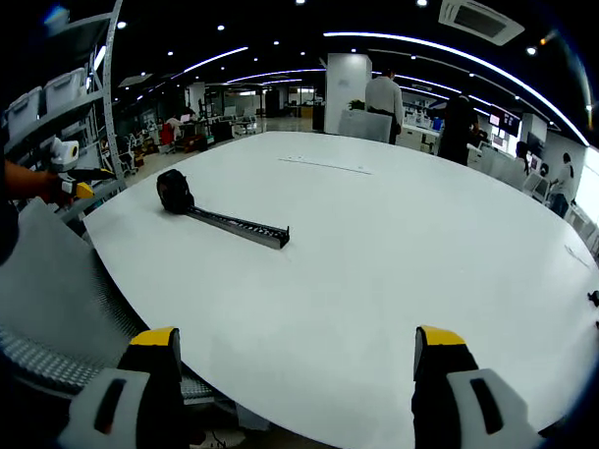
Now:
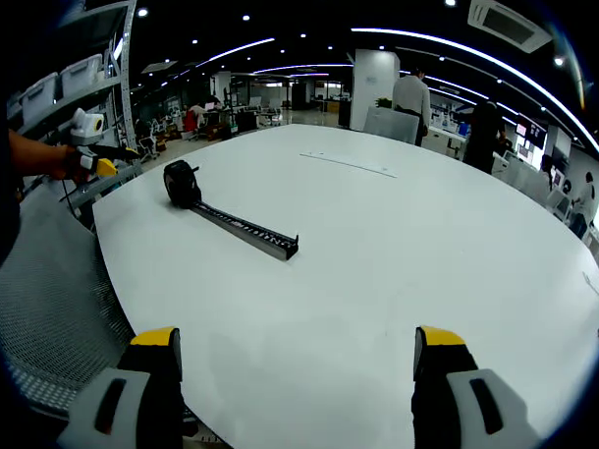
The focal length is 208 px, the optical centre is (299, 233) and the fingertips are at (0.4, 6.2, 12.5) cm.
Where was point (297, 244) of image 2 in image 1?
[288, 234]
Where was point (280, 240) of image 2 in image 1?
[273, 232]
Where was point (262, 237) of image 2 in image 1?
[256, 231]
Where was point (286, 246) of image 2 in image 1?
[279, 236]
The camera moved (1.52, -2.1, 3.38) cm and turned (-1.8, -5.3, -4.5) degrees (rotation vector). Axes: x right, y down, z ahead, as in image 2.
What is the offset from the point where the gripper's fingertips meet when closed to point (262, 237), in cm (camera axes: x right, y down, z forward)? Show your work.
Match in image 1: (256, 231)
Lens distortion: small
Corrected for the turn = (256, 231) rotated by (1.8, 5.3, 4.5) degrees = (276, 222)
Parallax in y = 222 - 237 = -15 px
Pixels from centre = 222 - 233 = -11 px
Depth = (focal length * move down - pixels from centre * move ahead) / parallax = (208 * (-2.1) - (-11) * 3.38) / (-15) = (-436.8 - (-37.18)) / (-15) = -399.62 / (-15) = 26.6 cm
Right of the camera = (x - centre x) * depth / focal length = (262 - 299) * 26.6 / 208 = -4.7 cm
Down from the camera = (y - centre y) * depth / focal length = (237 - 233) * 26.6 / 208 = 0.5 cm
From the fingertips = (right, down, depth) - fingertips = (-4.7, 0.5, 26.6) - (0.4, 6.2, 12.5) = (-5.1, -5.7, 14.1) cm
Between the fingers? no
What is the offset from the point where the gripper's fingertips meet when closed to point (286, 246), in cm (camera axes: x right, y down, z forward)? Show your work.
Match in image 1: (279, 236)
Lens distortion: small
Corrected for the turn = (279, 236) rotated by (1.8, 5.3, 4.5) degrees = (298, 229)
Parallax in y = 229 - 246 = -17 px
Pixels from centre = 229 - 233 = -4 px
Depth = (focal length * move down - pixels from centre * move ahead) / parallax = (208 * (-2.1) - (-4) * 3.38) / (-17) = (-436.8 - (-13.52)) / (-17) = -423.28 / (-17) = 24.9 cm
Right of the camera = (x - centre x) * depth / focal length = (286 - 299) * 24.9 / 208 = -1.6 cm
Down from the camera = (y - centre y) * depth / focal length = (246 - 233) * 24.9 / 208 = 1.6 cm
From the fingertips = (right, down, depth) - fingertips = (-1.6, 1.6, 24.9) - (0.4, 6.2, 12.5) = (-2.0, -4.6, 12.4) cm
Between the fingers? no
